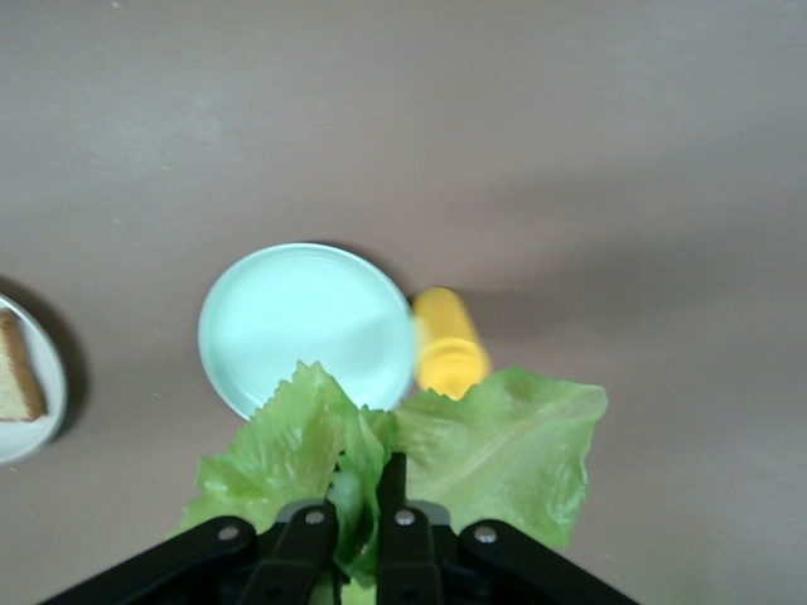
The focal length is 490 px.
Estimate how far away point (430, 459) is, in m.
0.150
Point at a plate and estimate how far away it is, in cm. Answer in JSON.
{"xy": [307, 303], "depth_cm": 46.1}
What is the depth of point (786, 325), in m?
0.478
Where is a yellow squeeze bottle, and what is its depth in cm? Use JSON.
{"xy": [452, 358], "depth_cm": 32.4}
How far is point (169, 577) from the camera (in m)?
0.095
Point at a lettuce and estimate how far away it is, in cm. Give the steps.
Pixel: (499, 453)
Endpoints: (197, 474), (586, 483)
Size in pixels = sqrt((586 - 197)**2 + (483 - 474)**2) = 389 px
Actual size ~ 12.1 cm
Distance from the camera = focal length * actual size / size in pixels = 490 * 12.1 / 389 = 15.2 cm
